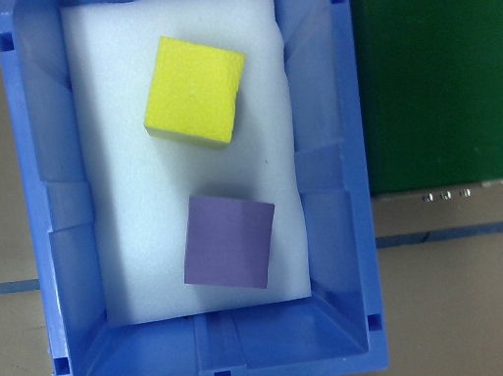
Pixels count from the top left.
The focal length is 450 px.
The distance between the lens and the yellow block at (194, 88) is 306 millimetres.
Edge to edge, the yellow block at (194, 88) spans 57 millimetres.
